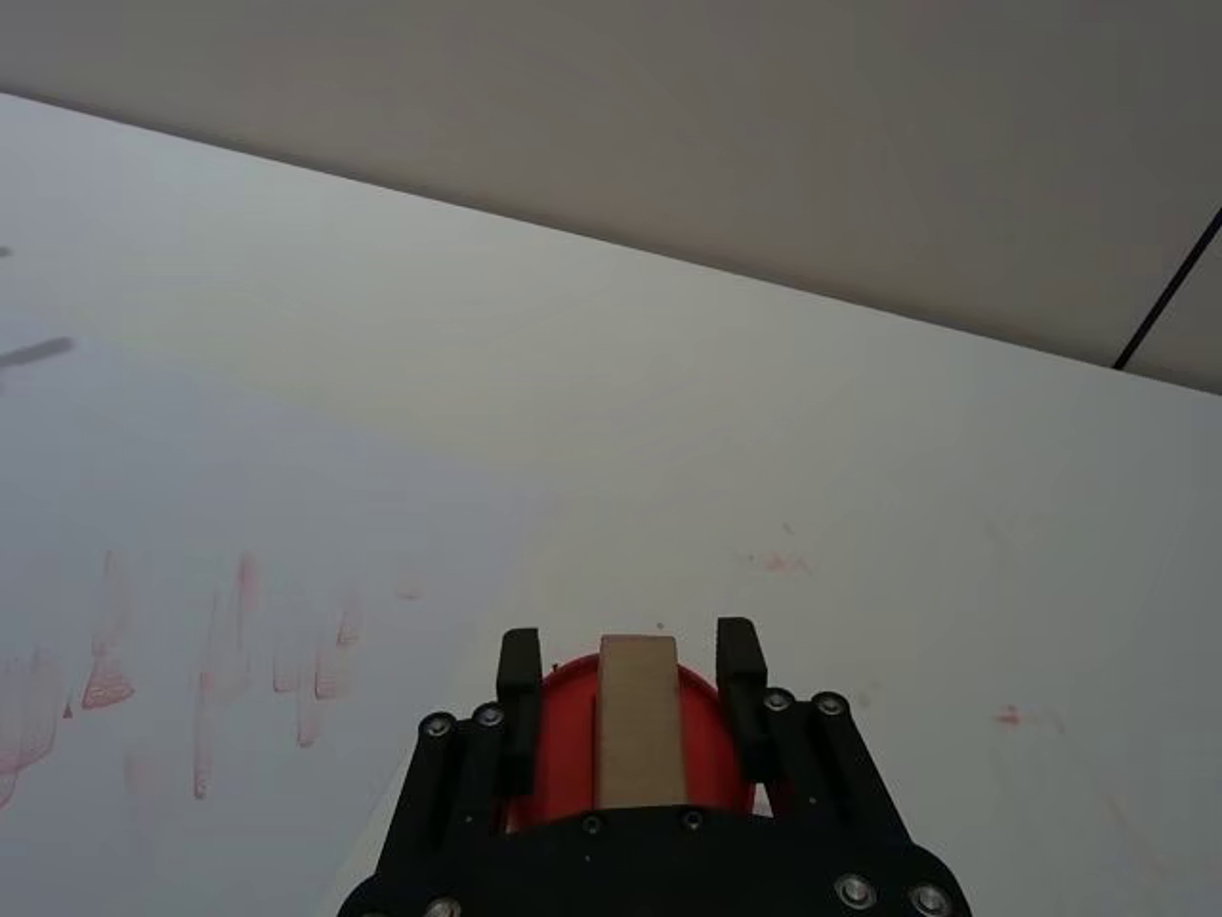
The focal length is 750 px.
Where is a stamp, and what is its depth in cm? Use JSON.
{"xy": [642, 711], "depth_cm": 14.4}
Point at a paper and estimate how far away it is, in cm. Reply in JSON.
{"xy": [289, 478], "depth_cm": 25.9}
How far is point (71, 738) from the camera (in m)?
0.19
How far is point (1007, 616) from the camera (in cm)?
25.0
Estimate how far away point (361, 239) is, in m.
0.37
